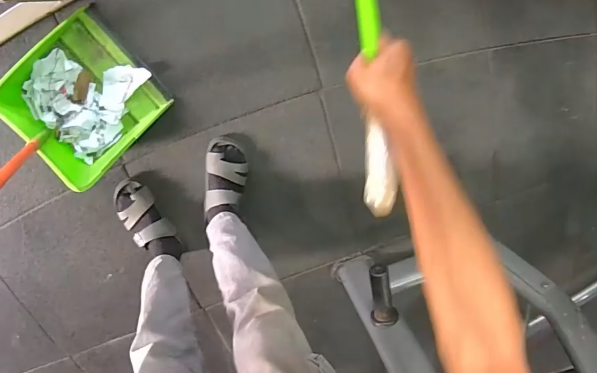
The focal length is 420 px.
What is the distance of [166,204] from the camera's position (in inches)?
40.89

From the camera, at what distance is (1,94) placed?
675mm

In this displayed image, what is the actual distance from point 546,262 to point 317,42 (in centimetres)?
134.3

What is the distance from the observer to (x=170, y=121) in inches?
37.07

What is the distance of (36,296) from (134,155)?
52.1cm

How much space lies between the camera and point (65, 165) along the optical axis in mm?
797

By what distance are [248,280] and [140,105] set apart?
18.74 inches

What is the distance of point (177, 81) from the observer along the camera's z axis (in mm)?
897

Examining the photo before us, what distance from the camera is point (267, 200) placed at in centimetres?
104.8

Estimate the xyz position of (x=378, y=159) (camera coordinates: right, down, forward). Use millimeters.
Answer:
(81, -29, 420)

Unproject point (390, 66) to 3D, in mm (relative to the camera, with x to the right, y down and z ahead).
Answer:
(97, -129, 420)

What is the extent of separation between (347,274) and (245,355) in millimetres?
619

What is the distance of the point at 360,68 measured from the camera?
0.440 m

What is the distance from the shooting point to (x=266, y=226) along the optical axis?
107.3 centimetres

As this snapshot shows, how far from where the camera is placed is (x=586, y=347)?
0.744m

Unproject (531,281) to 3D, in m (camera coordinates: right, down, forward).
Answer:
(0.625, 0.220, 0.957)
